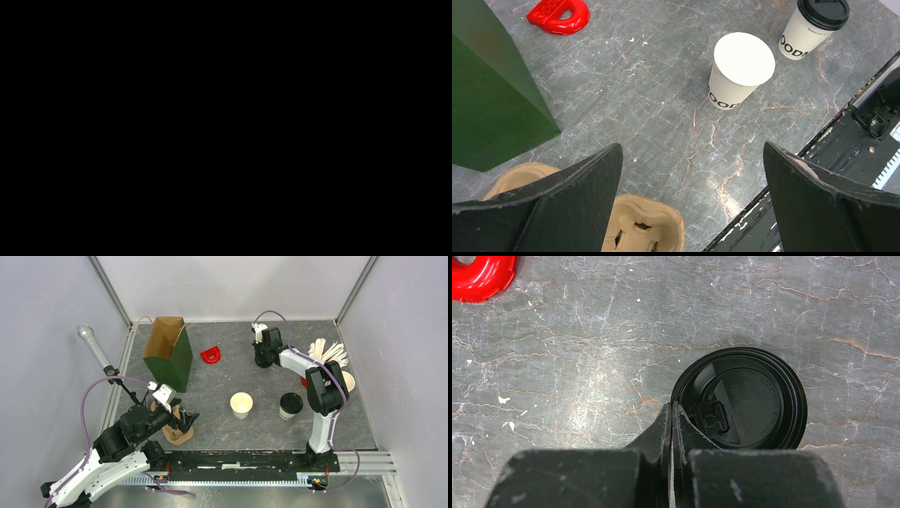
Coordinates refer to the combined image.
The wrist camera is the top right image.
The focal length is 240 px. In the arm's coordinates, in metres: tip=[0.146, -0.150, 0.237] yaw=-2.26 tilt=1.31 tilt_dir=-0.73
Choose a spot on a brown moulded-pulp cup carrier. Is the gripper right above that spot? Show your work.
Brown moulded-pulp cup carrier: at (649, 229)
Going straight down, the gripper lands at: (670, 194)
Offset right in the picture ≈ -0.027 m
Offset up in the picture ≈ -0.046 m
Picture right, in the arm's axes = (cos(yaw), sin(yaw)) = (cos(-2.26), sin(-2.26)) = (-0.636, -0.772)
Picture up, in the arm's axes = (-sin(yaw), cos(yaw)) = (0.772, -0.636)
Move = offset right × picture right + offset up × picture up = -0.027 × (-0.636, -0.772) + (-0.046) × (0.772, -0.636) = (-0.018, 0.050) m
Target = tip + move = (0.146, -0.150) + (-0.018, 0.050) = (0.128, -0.100) m
Length of the move = √((-0.018)² + 0.050²) = 0.053 m
Lined up (within 0.02 m)? 0.053 ≥ 0.02, so no
